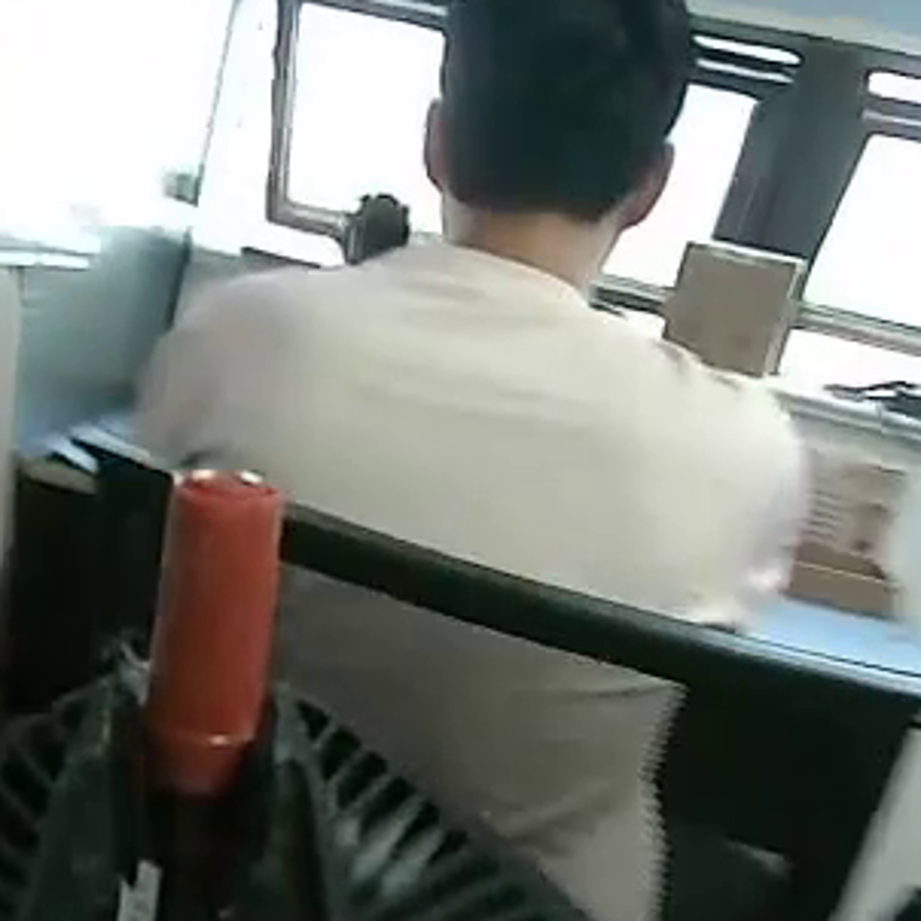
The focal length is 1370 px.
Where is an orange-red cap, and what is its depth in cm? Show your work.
Position in the image: (224, 532)
Edges: (195, 795), (231, 474)
Apparent size = √((231 - 195)² + (795 - 474)²) = 323 px
True size ≈ 3.1 cm
Distance = focal length × true size / apparent size = 1370 × 3.1 / 323 = 13.1 cm
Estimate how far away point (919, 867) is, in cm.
201.1
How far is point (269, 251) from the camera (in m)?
2.088
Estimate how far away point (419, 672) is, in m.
0.761
